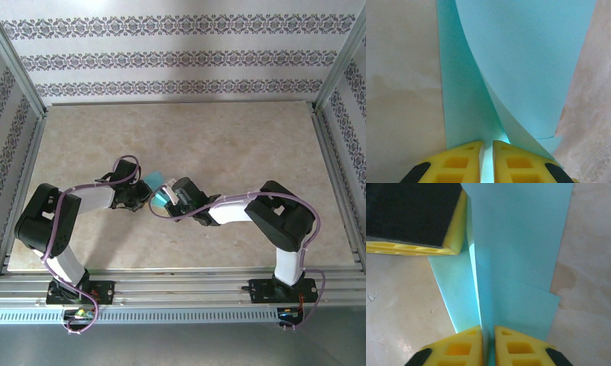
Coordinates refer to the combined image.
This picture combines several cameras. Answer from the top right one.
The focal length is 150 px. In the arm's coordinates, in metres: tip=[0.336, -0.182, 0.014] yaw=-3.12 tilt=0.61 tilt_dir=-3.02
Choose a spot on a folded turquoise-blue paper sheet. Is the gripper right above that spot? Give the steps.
Folded turquoise-blue paper sheet: at (526, 57)
Where the gripper would land: (485, 145)
Offset right in the image ≈ 0.028 m
Offset up in the image ≈ 0.053 m
Image right, in the arm's axes = (cos(yaw), sin(yaw)) = (cos(-3.12), sin(-3.12)) = (-1.000, -0.022)
Image up, in the arm's axes = (-sin(yaw), cos(yaw)) = (0.022, -1.000)
Move = offset right · image right + offset up · image up = 0.028 · (-1.000, -0.022) + 0.053 · (0.022, -1.000) = (-0.027, -0.054) m
New position = tip + move = (0.336, -0.182) + (-0.027, -0.054) = (0.309, -0.236) m
Distance to move = √((-0.027)² + (-0.054)²) = 0.060 m
Lined up (within 0.02 m)? 0.060 ≥ 0.02, so no
